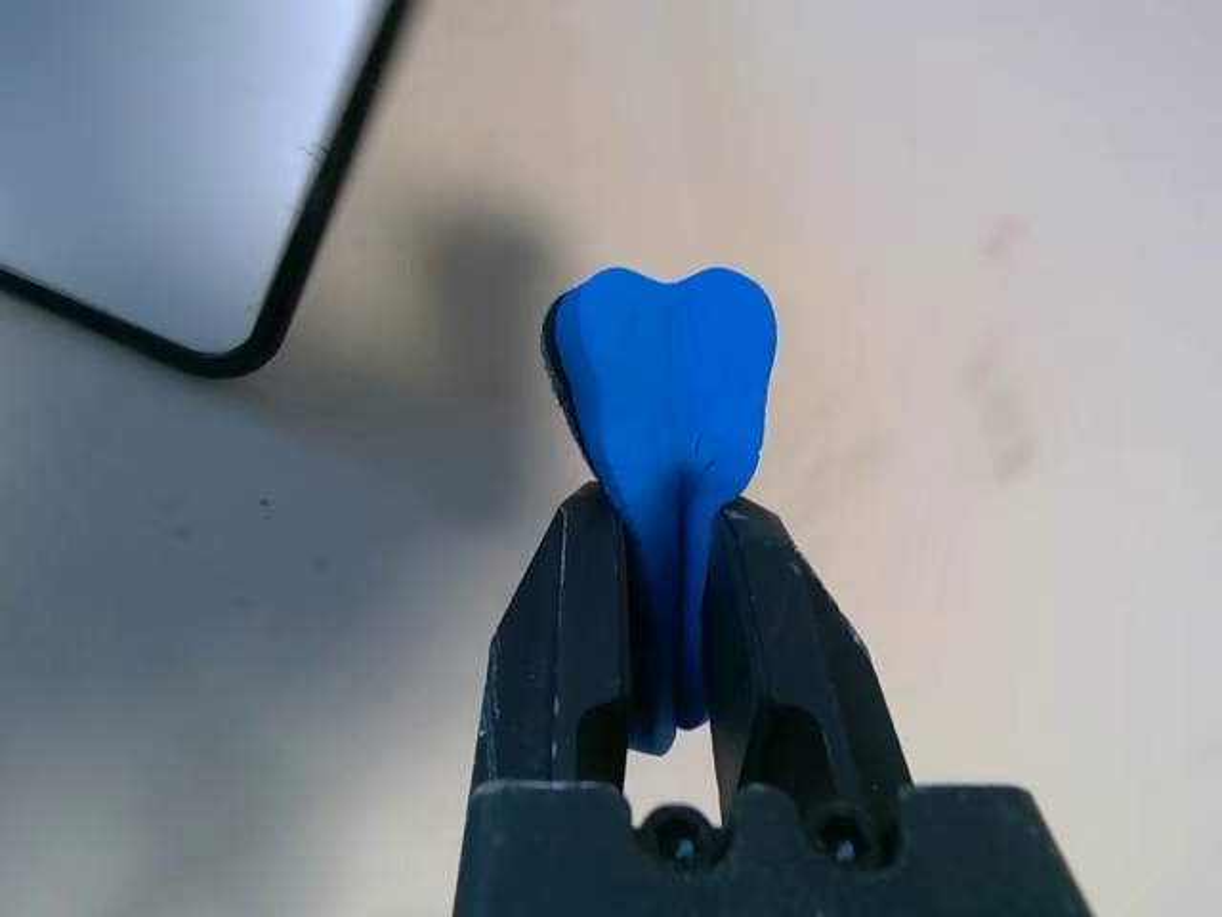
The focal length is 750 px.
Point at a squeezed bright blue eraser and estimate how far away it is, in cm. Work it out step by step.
Position in the image: (659, 367)
Edge pixels: (660, 283), (660, 751)
Size in the image = 751 − 283 = 468 px
Physical size ≈ 6.8 cm
Distance from the camera = focal length × physical size ÷ size in the image = 750 × 6.8 ÷ 468 = 10.9 cm
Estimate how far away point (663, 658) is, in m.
0.11
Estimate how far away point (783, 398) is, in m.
0.18
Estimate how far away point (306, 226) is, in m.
0.14
